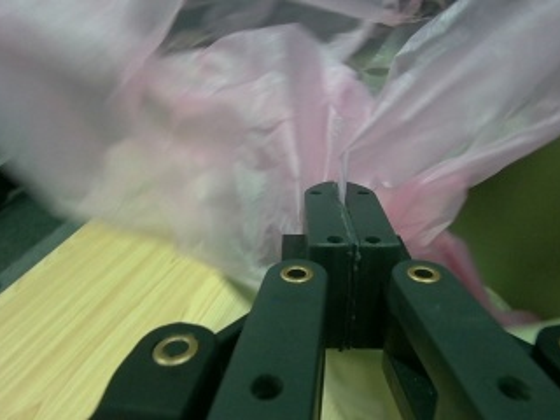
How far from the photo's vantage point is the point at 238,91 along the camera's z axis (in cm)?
16.5

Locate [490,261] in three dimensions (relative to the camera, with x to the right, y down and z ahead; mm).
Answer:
(170, 42, 294)

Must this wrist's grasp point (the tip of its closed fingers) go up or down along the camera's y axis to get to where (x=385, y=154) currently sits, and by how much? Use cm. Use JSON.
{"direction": "up", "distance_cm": 2.8}

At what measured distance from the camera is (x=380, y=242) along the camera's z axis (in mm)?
84

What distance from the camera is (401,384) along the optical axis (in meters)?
0.072

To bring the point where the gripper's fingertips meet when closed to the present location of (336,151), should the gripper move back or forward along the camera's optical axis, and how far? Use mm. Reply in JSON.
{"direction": "forward", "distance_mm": 35}

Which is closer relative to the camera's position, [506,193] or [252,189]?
[252,189]

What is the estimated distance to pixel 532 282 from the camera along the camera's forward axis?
261mm

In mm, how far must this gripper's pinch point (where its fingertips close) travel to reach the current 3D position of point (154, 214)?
84

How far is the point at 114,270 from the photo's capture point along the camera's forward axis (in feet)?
1.502

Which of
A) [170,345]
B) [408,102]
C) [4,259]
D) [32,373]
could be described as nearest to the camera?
[170,345]

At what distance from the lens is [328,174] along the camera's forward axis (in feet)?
0.471

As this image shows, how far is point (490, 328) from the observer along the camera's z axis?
2.26 inches

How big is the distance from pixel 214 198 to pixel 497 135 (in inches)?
4.55

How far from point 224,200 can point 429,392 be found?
0.107m

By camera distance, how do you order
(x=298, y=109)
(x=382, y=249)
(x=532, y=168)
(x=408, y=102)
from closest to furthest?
(x=382, y=249) < (x=408, y=102) < (x=298, y=109) < (x=532, y=168)

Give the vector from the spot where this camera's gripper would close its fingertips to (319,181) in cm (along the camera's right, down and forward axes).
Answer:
(-0.3, -1.8, 3.0)

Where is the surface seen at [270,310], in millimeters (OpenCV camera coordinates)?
(-1, 17, 65)

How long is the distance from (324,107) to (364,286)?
0.307 feet

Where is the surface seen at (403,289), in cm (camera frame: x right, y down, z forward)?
(2.3, 1.5, 6.9)

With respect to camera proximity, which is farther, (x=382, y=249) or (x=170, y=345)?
(x=382, y=249)

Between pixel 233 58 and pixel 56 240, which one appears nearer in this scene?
pixel 233 58

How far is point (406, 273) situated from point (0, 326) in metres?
0.502

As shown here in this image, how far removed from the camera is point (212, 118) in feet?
0.536

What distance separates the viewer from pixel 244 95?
0.164 meters

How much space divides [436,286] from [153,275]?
0.408 meters

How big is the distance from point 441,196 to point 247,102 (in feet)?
0.289
